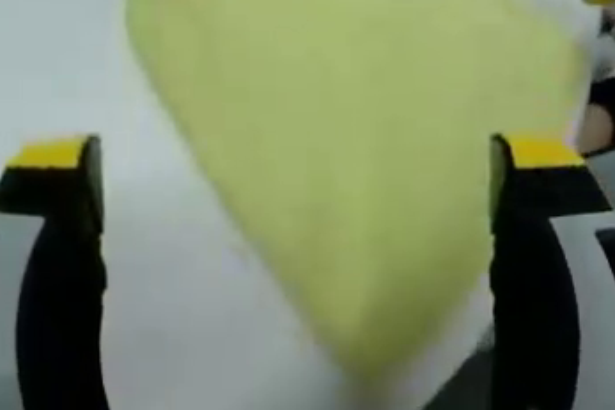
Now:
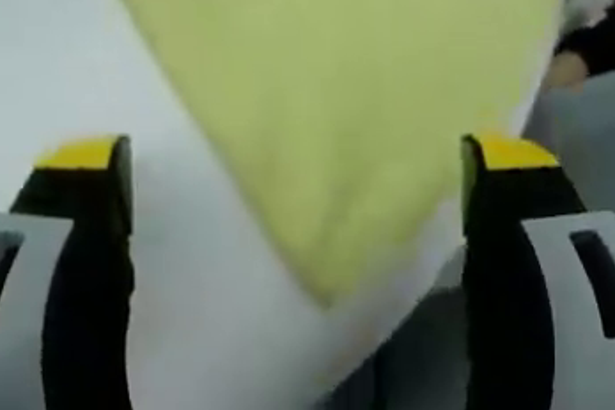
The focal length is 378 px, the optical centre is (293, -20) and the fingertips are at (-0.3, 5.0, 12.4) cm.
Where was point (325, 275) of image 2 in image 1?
[347, 336]
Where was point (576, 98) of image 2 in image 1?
[606, 165]
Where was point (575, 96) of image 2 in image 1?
[605, 163]
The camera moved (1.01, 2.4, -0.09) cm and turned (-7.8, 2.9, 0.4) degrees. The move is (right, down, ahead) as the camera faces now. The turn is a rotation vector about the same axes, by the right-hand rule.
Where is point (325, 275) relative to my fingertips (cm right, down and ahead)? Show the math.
In image 1: (347, 336)
Lens distortion: too large to triangulate
Depth by eye ≈ 11.4 cm
Right of the camera ≈ 1.2 cm
Down from the camera ≈ 11.5 cm
From the fingertips = (right, down, depth) - fingertips = (1.2, 11.5, 11.4) - (-0.3, 5.0, 12.4) = (1.5, 6.5, -1.0) cm
Between the fingers? no
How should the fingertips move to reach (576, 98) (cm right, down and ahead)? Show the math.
In image 1: (606, 165)
Lens distortion: too large to triangulate
Depth by eye ≈ 20.1 cm
Right of the camera ≈ 20.0 cm
Down from the camera ≈ 8.4 cm
From the fingertips = (right, down, depth) - fingertips = (20.0, 8.4, 20.1) - (-0.3, 5.0, 12.4) = (20.3, 3.4, 7.7) cm
Between the fingers? no
